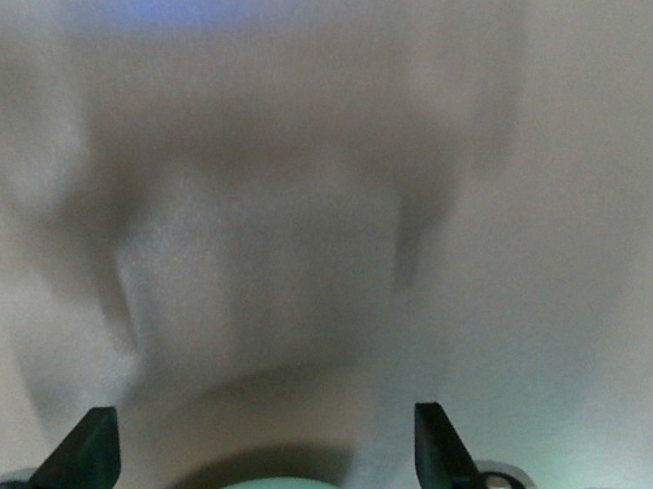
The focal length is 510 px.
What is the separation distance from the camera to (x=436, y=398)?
0.209m

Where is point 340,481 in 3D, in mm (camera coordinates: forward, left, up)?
(222, -6, -103)

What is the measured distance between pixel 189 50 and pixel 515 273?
0.133 meters

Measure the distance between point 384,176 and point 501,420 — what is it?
138 millimetres

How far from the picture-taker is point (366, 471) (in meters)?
0.223

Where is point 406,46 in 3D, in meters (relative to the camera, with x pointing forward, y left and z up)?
(0.131, -0.021, 0.052)

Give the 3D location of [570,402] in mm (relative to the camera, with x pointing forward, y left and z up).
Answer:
(231, -109, -70)

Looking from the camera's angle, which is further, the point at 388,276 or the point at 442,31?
the point at 388,276

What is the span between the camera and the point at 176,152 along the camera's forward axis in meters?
0.131

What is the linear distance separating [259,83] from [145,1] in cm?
3.3

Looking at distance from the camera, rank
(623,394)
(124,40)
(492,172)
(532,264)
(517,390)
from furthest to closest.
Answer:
(623,394) → (517,390) → (532,264) → (492,172) → (124,40)

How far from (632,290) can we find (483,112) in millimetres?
109

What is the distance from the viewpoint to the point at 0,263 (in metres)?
0.135

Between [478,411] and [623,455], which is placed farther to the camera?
[623,455]

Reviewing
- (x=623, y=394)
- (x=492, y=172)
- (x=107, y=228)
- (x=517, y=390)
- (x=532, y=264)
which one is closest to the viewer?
(x=107, y=228)

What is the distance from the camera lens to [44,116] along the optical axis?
0.118 m

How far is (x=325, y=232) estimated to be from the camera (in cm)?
15.5

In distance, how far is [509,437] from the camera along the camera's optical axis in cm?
23.4

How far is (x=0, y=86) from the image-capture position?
4.43 inches

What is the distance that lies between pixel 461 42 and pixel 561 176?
0.196 feet

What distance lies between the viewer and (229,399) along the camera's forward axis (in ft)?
0.597

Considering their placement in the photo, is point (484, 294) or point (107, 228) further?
point (484, 294)
